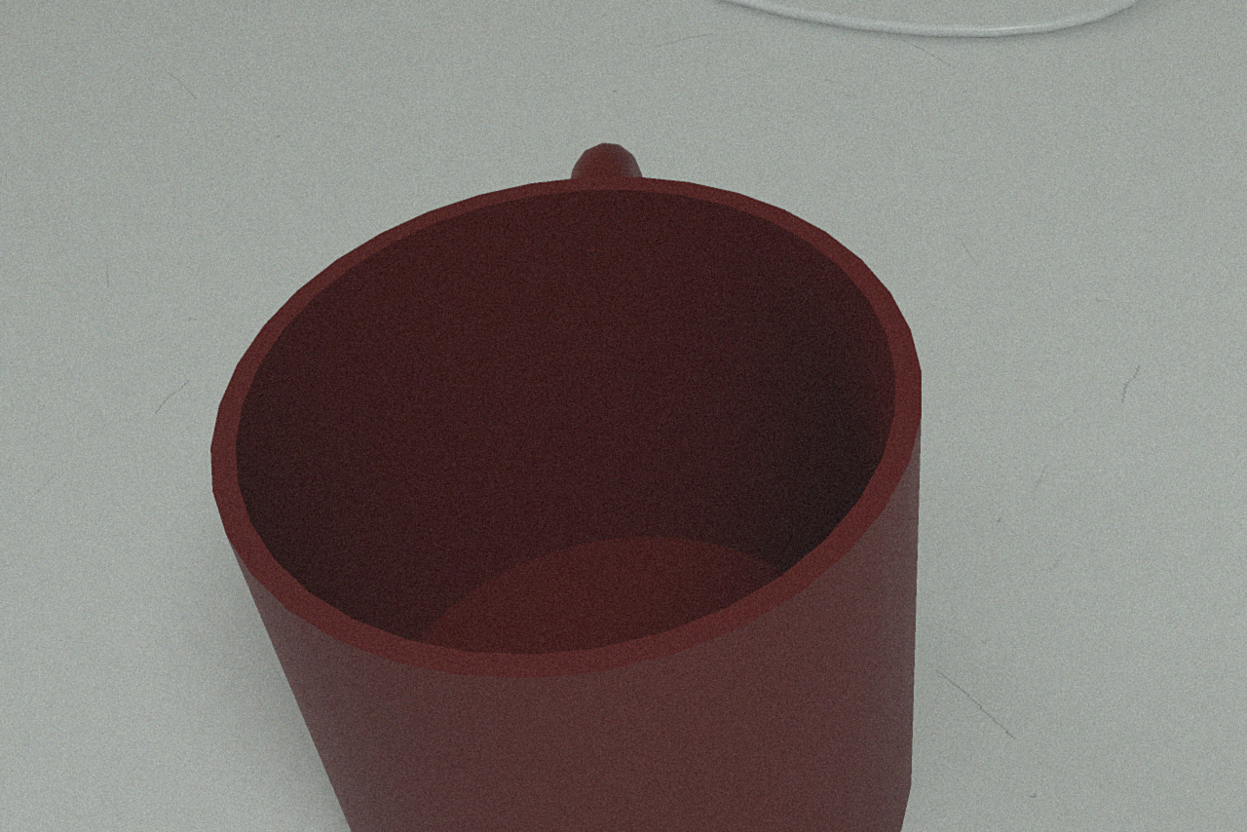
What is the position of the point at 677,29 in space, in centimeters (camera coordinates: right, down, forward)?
(1.3, -9.4, 39.3)

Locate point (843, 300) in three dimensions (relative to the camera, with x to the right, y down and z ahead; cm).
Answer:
(2.8, -1.5, 20.8)

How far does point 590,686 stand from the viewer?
0.541ft

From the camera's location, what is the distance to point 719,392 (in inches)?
9.54

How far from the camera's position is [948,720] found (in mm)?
244

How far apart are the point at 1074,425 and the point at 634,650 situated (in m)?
0.14

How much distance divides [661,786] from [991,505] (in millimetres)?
114

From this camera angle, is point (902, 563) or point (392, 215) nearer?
point (902, 563)

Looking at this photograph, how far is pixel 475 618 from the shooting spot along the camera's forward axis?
26.3 cm

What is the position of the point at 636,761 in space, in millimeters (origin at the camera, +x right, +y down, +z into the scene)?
(1, 37, 175)

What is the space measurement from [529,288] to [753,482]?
4.9 cm

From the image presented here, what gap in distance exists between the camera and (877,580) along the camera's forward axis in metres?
0.18

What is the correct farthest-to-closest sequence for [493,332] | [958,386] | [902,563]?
[958,386] > [493,332] > [902,563]

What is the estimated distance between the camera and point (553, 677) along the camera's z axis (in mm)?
164

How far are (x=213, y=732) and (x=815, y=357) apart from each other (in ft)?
0.38

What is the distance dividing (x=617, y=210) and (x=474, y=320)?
27 millimetres

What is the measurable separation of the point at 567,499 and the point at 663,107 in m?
0.14

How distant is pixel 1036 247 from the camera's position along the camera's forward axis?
320 mm

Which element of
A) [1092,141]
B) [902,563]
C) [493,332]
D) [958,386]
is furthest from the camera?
[1092,141]

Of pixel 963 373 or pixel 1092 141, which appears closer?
pixel 963 373

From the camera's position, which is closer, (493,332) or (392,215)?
(493,332)

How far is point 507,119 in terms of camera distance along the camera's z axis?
1.224 feet

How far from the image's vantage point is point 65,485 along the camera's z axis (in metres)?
0.30
